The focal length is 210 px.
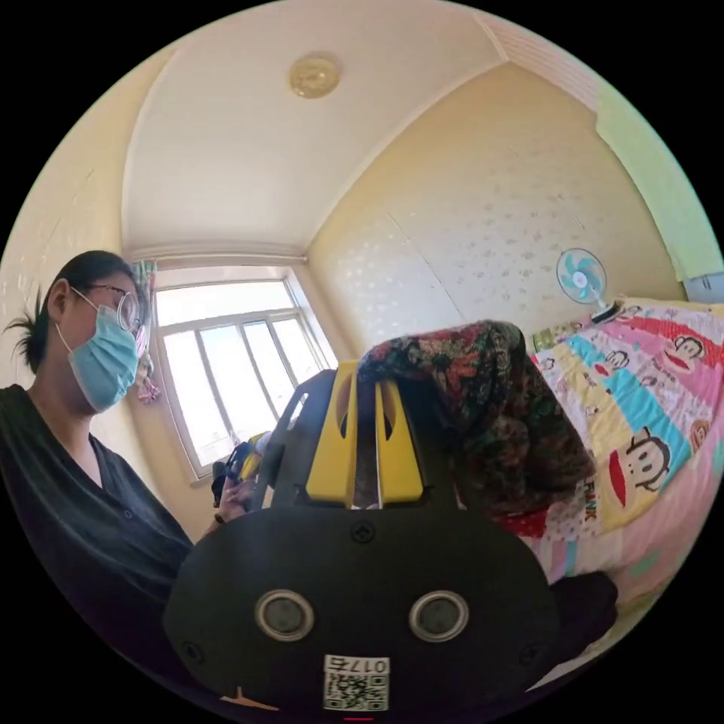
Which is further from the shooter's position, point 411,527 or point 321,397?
point 321,397

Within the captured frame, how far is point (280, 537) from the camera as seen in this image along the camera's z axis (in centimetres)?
4.1

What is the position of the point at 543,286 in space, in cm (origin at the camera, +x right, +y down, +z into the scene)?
(146.0, -68.0, 125.3)

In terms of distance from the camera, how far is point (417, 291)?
2.018m

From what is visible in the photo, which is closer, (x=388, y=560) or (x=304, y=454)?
(x=388, y=560)

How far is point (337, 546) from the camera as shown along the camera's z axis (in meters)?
0.041

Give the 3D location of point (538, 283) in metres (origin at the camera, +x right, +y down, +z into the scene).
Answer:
(1.429, -0.701, 1.273)

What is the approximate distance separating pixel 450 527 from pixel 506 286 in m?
1.998

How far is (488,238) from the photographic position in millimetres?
1416

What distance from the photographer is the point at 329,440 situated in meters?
0.074

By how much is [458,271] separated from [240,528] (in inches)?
82.84

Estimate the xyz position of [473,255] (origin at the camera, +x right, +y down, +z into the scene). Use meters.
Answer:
(0.974, -1.012, 1.552)

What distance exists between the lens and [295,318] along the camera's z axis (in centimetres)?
278.7

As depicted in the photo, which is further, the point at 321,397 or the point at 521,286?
the point at 521,286

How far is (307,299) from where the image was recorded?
2.707 meters

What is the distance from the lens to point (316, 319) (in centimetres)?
270.5

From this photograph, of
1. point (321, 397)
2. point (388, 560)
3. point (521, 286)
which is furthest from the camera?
point (521, 286)

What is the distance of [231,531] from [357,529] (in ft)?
0.114

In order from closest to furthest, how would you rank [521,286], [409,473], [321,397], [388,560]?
[388,560]
[409,473]
[321,397]
[521,286]

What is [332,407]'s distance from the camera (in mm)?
87

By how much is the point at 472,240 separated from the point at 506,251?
0.315m

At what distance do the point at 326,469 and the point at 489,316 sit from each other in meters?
1.952

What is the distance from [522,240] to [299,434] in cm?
207.8
